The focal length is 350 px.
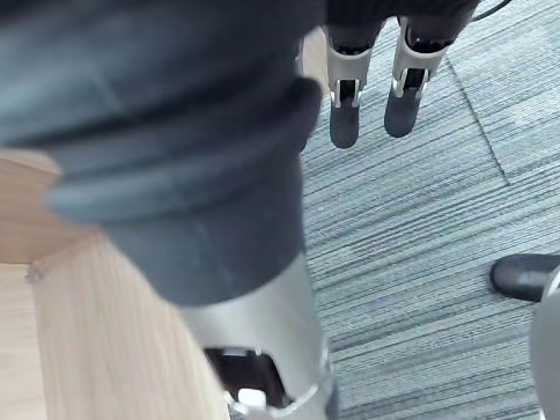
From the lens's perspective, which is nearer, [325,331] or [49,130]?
[49,130]

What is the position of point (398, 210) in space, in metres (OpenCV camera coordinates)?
(0.197, 0.000, 0.574)

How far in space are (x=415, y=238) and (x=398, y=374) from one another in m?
0.21

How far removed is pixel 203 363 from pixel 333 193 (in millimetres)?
368

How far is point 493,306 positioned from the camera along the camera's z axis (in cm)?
49.7

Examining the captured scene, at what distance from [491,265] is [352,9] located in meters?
0.54

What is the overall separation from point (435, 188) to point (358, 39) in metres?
0.48

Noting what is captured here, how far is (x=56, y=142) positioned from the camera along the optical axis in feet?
0.18

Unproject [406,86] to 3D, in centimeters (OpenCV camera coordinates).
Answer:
(5.8, -5.7, 16.0)

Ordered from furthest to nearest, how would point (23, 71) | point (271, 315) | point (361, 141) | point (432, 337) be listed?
point (361, 141)
point (432, 337)
point (271, 315)
point (23, 71)

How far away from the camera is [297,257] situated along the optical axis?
0.08m

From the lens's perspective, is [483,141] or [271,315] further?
[483,141]

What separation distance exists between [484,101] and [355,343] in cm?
44.3

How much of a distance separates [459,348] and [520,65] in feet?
1.48

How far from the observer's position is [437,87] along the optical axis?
1.916ft

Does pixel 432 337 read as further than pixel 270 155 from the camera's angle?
Yes

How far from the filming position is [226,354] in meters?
0.07

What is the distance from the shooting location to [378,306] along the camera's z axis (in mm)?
559

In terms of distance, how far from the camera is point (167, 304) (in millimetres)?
641

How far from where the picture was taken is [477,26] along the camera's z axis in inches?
22.73

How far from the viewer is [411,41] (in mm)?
125

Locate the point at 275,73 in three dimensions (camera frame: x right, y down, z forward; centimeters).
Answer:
(-0.1, -2.4, 6.2)

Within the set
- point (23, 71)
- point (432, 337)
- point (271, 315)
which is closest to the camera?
point (23, 71)
